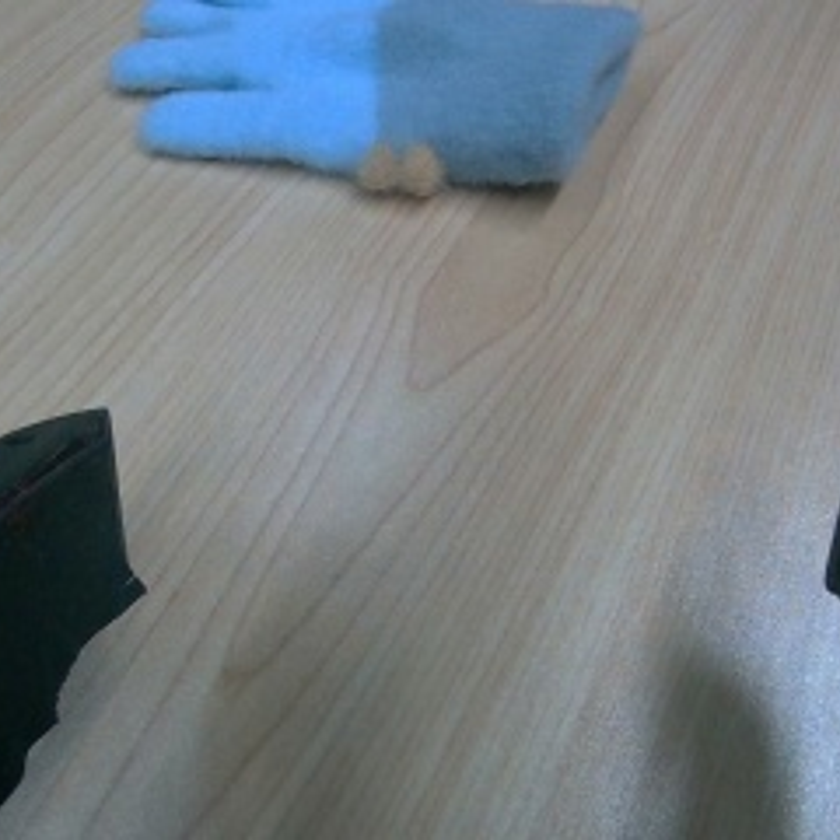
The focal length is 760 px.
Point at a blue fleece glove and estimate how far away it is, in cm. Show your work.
Pixel: (407, 96)
Endpoints: (159, 98), (610, 98)
Size in the image = 610 - 159 = 451 px
Physical size ~ 10.6 cm
Depth = focal length * physical size / size in the image = 760 * 10.6 / 451 = 17.9 cm
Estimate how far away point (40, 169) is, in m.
0.179
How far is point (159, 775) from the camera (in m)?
0.103
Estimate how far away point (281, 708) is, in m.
0.107
